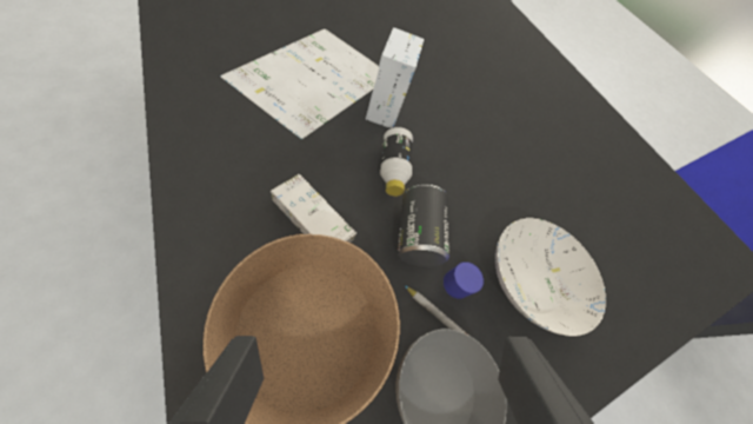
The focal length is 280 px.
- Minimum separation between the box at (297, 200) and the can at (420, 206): 65 mm
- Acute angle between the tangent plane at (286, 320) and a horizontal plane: 0°
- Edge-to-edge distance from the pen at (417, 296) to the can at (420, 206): 34 mm
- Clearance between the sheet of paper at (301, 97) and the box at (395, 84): 12 mm
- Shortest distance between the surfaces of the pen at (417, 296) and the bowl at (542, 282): 78 mm
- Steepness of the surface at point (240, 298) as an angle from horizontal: 86°
